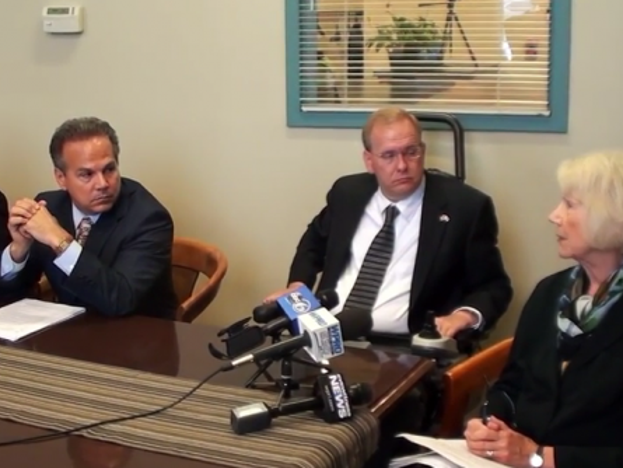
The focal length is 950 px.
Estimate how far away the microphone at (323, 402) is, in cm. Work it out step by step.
Edges: (231, 411), (372, 392)
True size parallel to the image plane ≈ 24.5 cm
Apparent size = √((372 - 231)² + (411 - 392)²) = 142 px
Distance from the camera = focal length × true size / apparent size = 950 × 24.5 / 142 = 163.9 cm
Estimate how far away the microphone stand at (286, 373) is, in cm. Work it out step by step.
Edges: (246, 386), (307, 335)
True size parallel to the image plane ≈ 14.7 cm
Apparent size = √((307 - 246)² + (386 - 335)²) = 80 px
Distance from the camera = focal length × true size / apparent size = 950 × 14.7 / 80 = 174.6 cm
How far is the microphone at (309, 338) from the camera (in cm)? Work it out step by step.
Edges: (221, 370), (371, 315)
True size parallel to the image plane ≈ 28.3 cm
Apparent size = √((371 - 221)² + (370 - 315)²) = 160 px
Distance from the camera = focal length × true size / apparent size = 950 × 28.3 / 160 = 168.0 cm
